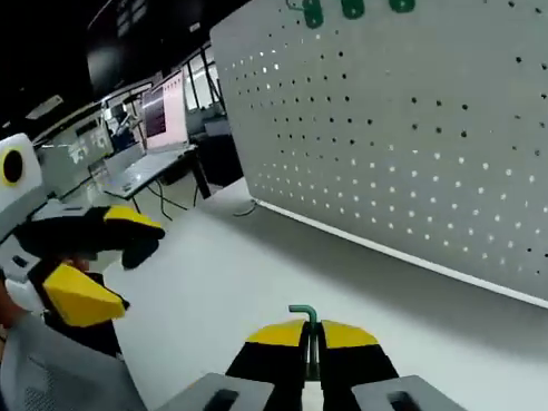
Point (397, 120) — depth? It's roughly 0.202 m from the lens.
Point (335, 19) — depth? It's roughly 0.185 m from the lens.
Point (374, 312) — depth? It's roughly 0.227 m from the lens.
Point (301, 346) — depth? It's roughly 0.077 m from the lens.
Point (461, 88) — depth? It's roughly 0.135 m from the lens.
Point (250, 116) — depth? It's roughly 0.382 m from the lens.
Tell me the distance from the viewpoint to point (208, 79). Depth: 4.753 m.
